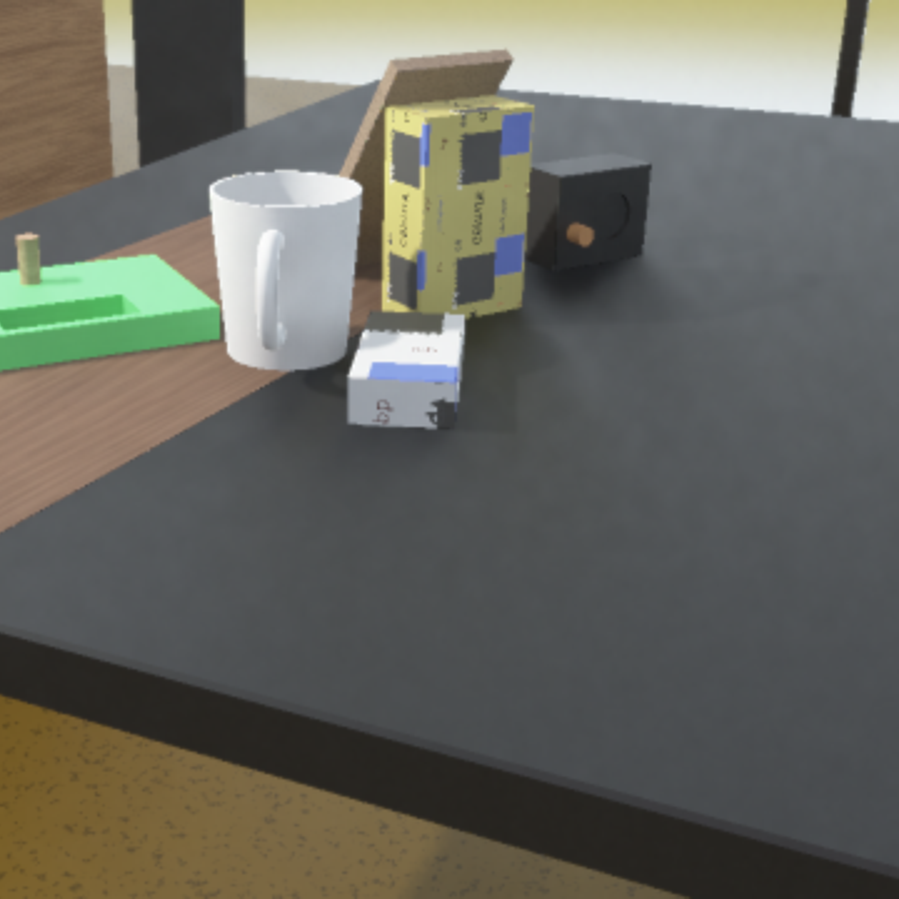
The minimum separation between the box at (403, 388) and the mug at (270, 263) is 0.010 metres.
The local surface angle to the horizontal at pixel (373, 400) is 90 deg.
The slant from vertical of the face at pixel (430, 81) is 33 deg.
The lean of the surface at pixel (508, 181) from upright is 0 deg.
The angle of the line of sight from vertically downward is 66 deg.
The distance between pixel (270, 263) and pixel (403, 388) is 0.085 metres.
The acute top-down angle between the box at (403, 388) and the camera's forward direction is 2 deg.
